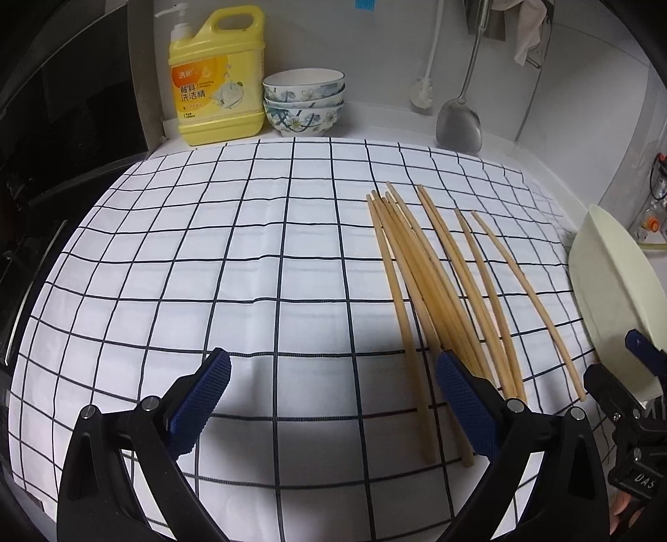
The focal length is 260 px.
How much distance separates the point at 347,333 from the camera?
0.158 metres

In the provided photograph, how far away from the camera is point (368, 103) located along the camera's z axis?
1.212ft

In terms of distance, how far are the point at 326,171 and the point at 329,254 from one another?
12.5cm

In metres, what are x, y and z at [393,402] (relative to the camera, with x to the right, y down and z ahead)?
(0.035, 0.072, 0.133)

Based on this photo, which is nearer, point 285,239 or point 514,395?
point 514,395

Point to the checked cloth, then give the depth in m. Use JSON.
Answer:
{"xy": [208, 271], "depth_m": 0.178}

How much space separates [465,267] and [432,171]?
0.162 metres

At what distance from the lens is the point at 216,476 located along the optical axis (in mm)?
95

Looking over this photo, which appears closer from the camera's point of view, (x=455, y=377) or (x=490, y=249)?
(x=455, y=377)

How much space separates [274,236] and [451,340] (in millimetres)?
157

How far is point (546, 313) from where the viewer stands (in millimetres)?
176

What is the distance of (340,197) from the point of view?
244mm

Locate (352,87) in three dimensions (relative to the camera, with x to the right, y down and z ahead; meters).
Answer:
(0.031, -0.323, 0.343)

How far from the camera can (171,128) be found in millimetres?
332

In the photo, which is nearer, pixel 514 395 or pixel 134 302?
pixel 514 395

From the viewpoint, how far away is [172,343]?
140 mm

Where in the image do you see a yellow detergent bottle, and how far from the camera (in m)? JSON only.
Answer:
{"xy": [216, 79], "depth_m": 0.238}

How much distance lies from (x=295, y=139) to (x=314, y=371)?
282mm

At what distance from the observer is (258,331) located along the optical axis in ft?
0.502
